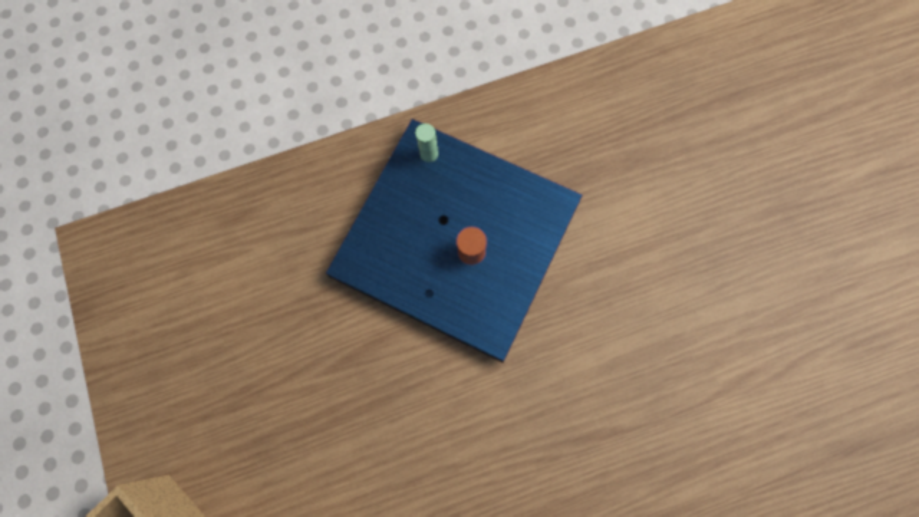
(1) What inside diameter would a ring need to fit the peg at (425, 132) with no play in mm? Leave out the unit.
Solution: 9
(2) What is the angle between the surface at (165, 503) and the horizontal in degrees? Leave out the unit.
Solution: 90
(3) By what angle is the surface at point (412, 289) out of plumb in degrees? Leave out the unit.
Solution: 90
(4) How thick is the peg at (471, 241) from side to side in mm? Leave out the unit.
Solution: 14
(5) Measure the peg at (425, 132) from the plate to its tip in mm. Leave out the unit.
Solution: 26
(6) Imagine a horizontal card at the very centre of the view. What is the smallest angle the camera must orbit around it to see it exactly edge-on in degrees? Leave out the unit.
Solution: 76
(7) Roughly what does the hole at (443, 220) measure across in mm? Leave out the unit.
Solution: 6
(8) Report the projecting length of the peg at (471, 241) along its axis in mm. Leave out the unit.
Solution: 20
